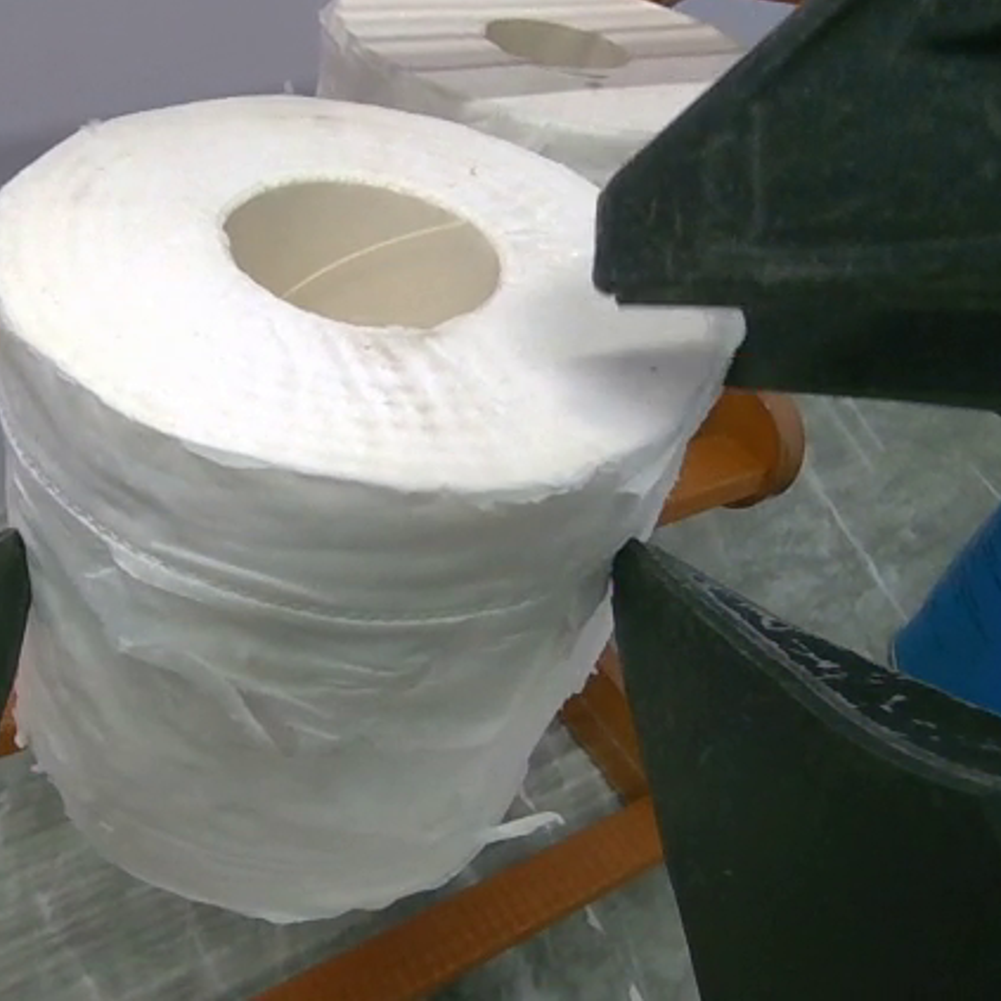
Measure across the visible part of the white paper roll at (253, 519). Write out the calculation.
Actual size ≈ 12.9 cm
Opposite edges: (103, 852), (434, 121)
Apparent size = sqrt((434 - 103)^2 + (852 - 121)^2) = 802 px
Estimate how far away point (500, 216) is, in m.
0.156
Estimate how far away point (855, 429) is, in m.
0.592
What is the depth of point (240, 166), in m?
0.155
